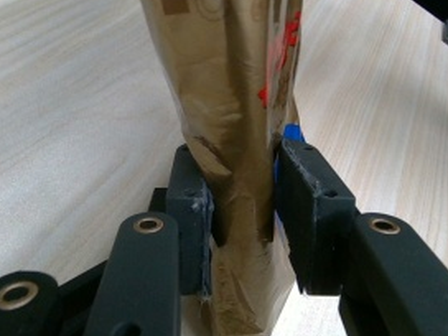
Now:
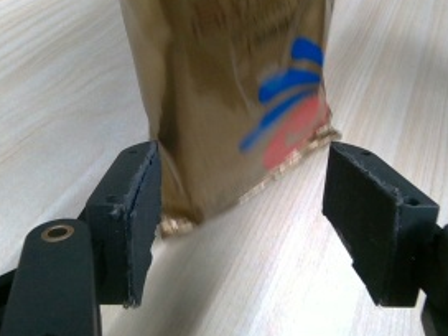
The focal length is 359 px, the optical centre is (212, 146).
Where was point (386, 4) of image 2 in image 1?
[388, 38]
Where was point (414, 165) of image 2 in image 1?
[414, 198]
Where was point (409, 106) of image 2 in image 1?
[409, 140]
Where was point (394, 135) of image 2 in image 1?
[397, 167]
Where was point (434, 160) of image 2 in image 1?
[431, 195]
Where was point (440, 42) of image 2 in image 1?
[434, 80]
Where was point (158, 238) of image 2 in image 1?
hidden
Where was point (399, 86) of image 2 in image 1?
[401, 119]
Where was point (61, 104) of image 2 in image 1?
[83, 104]
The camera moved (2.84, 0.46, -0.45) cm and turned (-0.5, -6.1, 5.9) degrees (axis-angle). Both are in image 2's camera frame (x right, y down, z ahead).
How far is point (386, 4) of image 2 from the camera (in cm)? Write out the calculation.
Same point in image 1: (388, 38)
Lens distortion: small
Without the rotation = (388, 38) rotated by (0.5, 6.1, -5.9) degrees = (425, 7)
Parallax in x = 425 - 386 = 39 px
Pixels from centre = 425 - 212 = 213 px
Depth = (focal length * move right - pixels from centre * move ahead) / parallax = (359 * 2.84 - 213 * (-0.45)) / 39 = (1019.56 - (-95.85)) / 39 = 1115.41 / 39 = 28.6 cm
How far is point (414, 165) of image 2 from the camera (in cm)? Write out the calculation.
Same point in image 1: (414, 198)
Lens distortion: small
Without the rotation = (414, 198) rotated by (0.5, 6.1, -5.9) degrees = (472, 174)
Parallax in x = 472 - 414 = 58 px
Pixels from centre = 472 - 212 = 260 px
Depth = (focal length * move right - pixels from centre * move ahead) / parallax = (359 * 2.84 - 260 * (-0.45)) / 58 = (1019.56 - (-117)) / 58 = 1136.56 / 58 = 19.6 cm
